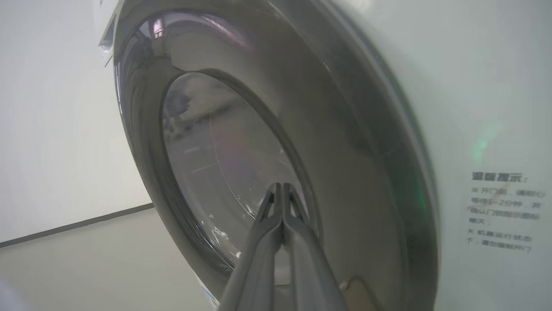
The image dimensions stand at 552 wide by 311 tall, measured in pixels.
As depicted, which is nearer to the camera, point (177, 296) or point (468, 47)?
point (468, 47)

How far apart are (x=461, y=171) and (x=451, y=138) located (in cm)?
2.2

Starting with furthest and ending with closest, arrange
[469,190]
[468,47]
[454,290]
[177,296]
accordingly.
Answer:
1. [177,296]
2. [454,290]
3. [469,190]
4. [468,47]

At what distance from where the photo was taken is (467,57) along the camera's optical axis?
9.7 cm

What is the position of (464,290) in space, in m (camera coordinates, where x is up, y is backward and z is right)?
(-0.085, -0.146, 0.138)

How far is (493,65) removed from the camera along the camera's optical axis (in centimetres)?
9.1

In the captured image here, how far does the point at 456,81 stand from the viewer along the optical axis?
10.4cm

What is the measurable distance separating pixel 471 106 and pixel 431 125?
2.5cm

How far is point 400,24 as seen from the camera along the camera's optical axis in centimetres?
11.4

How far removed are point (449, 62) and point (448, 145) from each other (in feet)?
0.155

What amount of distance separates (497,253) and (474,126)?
8.1 cm

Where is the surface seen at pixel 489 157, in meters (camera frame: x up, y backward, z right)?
(0.008, -0.107, 0.113)

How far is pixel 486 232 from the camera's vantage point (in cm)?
12.3

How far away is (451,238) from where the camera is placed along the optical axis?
0.472 feet

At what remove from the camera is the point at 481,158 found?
0.110 meters

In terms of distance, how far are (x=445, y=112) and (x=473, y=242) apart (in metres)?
0.086

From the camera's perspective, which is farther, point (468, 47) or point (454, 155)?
point (454, 155)

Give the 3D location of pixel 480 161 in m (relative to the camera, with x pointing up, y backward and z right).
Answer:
(0.006, -0.111, 0.112)

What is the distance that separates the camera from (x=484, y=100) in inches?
3.90

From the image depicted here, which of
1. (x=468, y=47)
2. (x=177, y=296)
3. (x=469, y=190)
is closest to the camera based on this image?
(x=468, y=47)

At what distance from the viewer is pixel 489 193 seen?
0.114 meters

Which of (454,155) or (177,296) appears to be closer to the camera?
(454,155)

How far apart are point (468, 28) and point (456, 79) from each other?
23 millimetres
